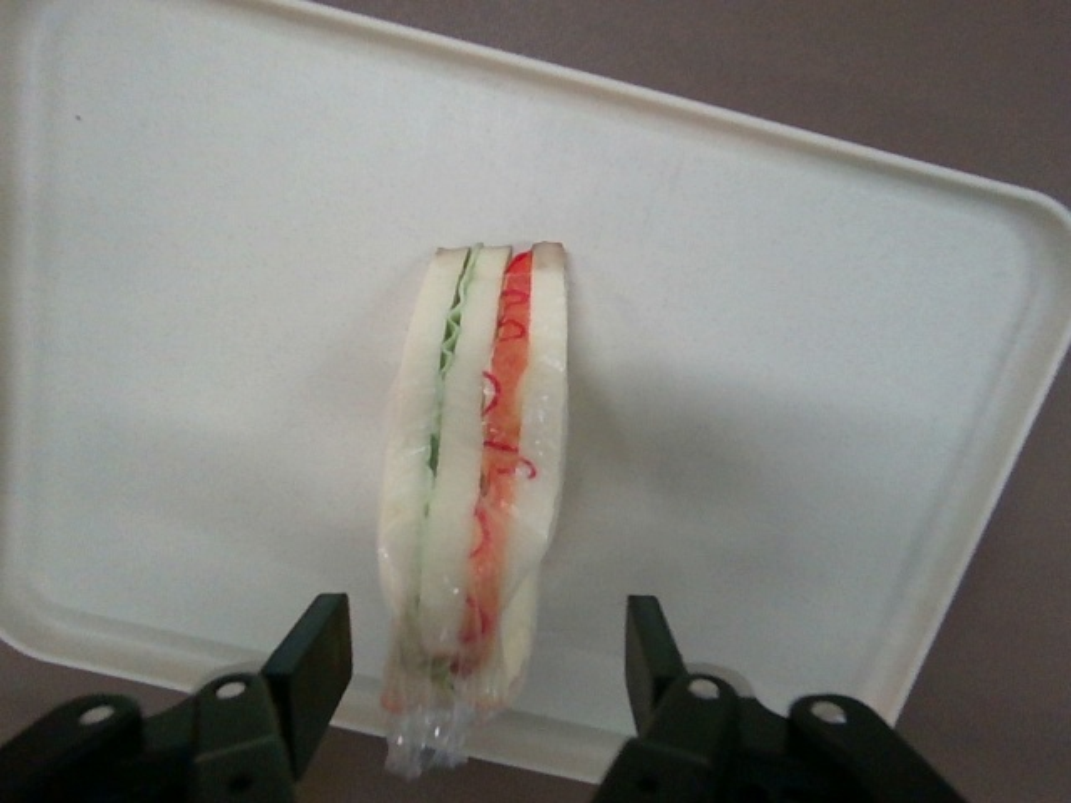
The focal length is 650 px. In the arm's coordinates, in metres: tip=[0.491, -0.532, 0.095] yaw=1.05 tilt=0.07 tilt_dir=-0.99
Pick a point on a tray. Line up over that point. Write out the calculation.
Tray: at (820, 330)
Where the gripper would land: (496, 592)
Gap right in the image ≈ 0.113 m
Gap up in the image ≈ 0.062 m
Image right, in the arm's axes = (cos(yaw), sin(yaw)) = (cos(1.05), sin(1.05)) = (0.498, 0.867)
Image up, in the arm's axes = (-sin(yaw), cos(yaw)) = (-0.867, 0.498)
Move = gap right * image right + gap up * image up = 0.113 * (0.498, 0.867) + 0.062 * (-0.867, 0.498) = (0.003, 0.129) m
Goal = tip + move = (0.491, -0.532) + (0.003, 0.129) = (0.494, -0.403) m
Length of the move = sqrt(0.003^2 + 0.129^2) = 0.129 m
Lined up before the move (within 0.02 m)? 0.129 >= 0.02, so no
